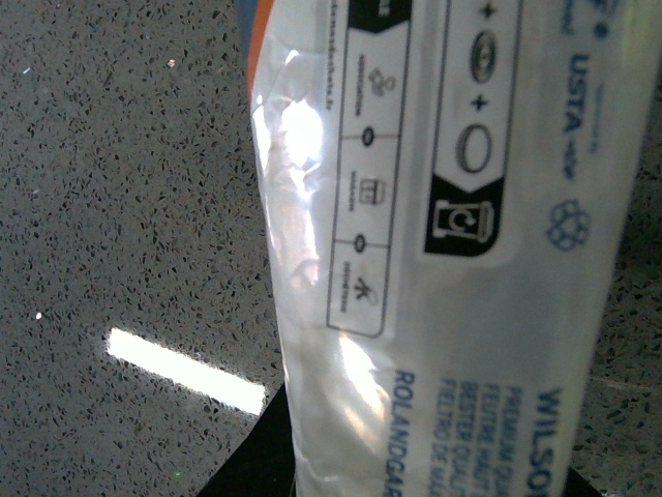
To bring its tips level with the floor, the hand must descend 1.4 in.
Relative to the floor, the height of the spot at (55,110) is 0.0 in.
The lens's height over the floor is 5.2 in.
